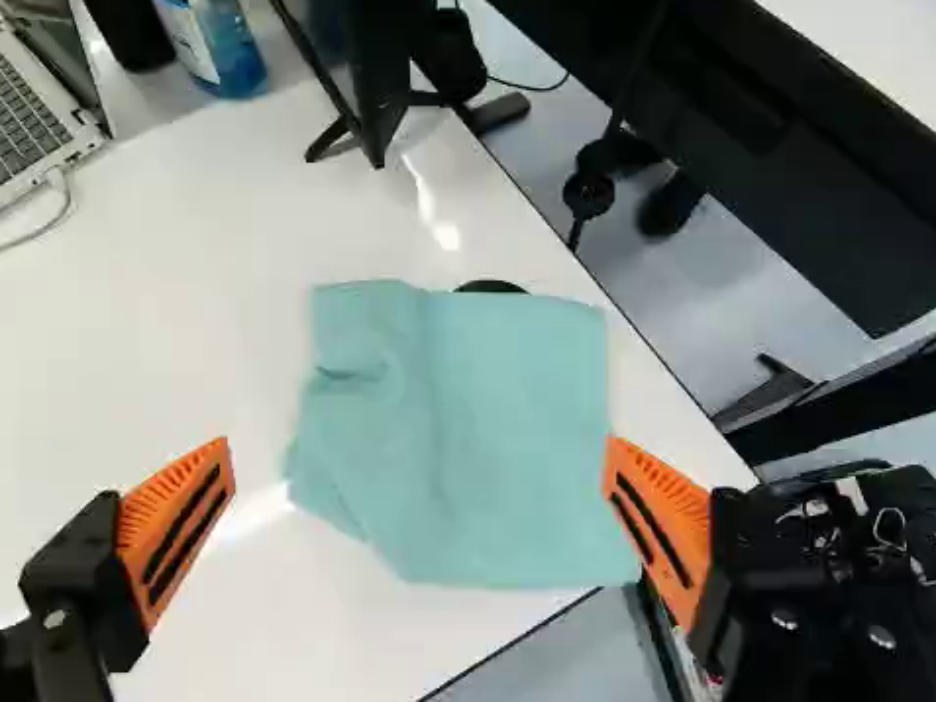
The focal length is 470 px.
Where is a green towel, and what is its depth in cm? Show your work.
Pixel: (452, 426)
Endpoints: (456, 583), (480, 295)
Span in the image = √((480 − 456)² + (583 − 295)²) = 289 px
Physical span ≈ 20.2 cm
Depth = focal length × physical span ÷ span in the image = 470 × 20.2 ÷ 289 = 32.9 cm
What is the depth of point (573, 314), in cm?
35.6
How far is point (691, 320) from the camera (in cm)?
121.1
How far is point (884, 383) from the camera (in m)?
0.476
